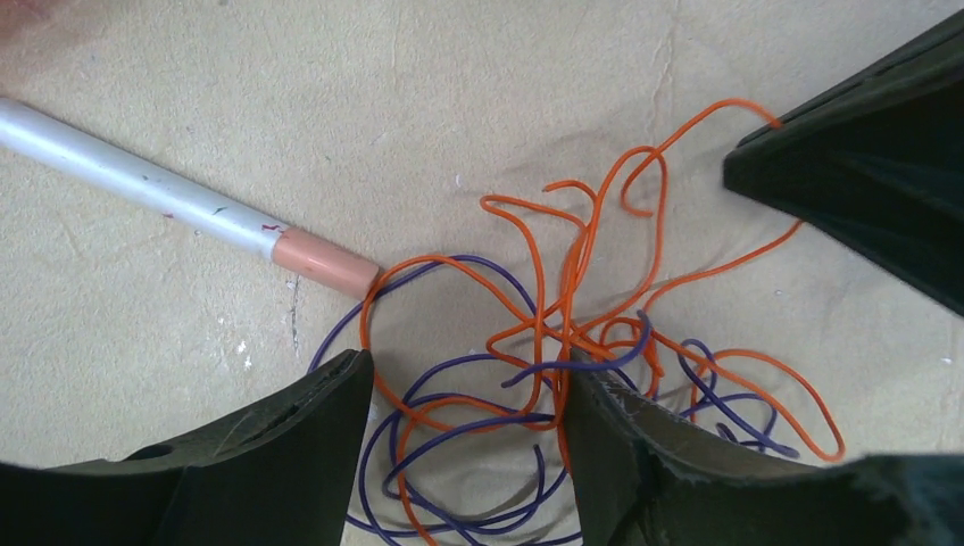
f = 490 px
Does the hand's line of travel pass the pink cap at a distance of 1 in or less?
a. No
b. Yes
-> a
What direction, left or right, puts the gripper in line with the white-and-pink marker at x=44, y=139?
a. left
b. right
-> a
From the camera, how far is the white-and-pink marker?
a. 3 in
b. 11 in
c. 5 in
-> c
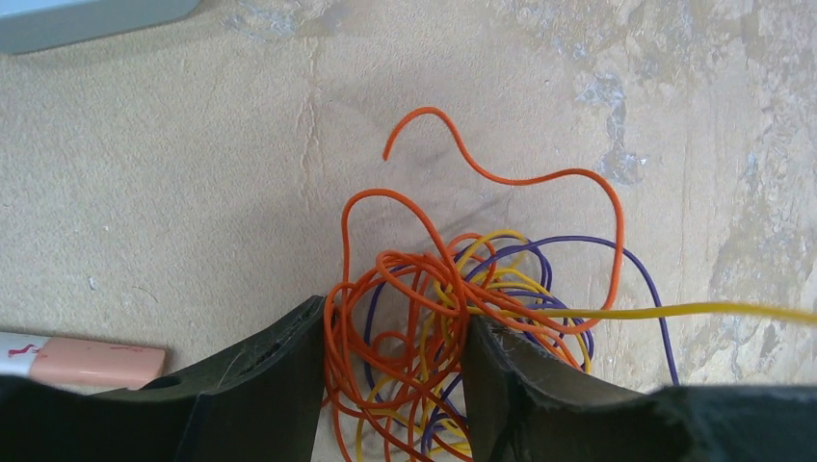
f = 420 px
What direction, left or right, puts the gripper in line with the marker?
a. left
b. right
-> a
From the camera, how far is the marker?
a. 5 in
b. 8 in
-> a
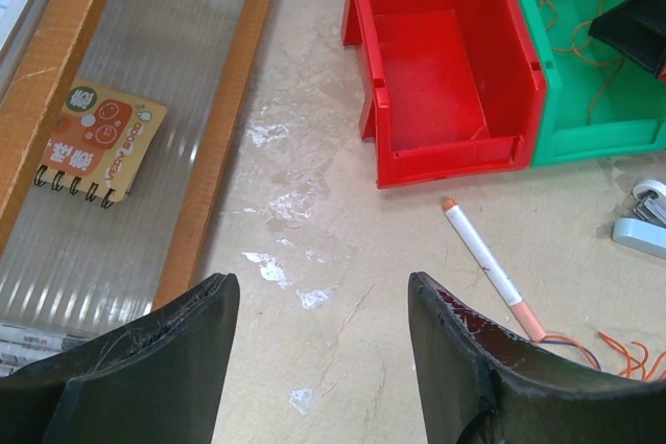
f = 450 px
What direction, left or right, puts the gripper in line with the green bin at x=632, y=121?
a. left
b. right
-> b
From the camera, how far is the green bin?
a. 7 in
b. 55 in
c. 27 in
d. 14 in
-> d
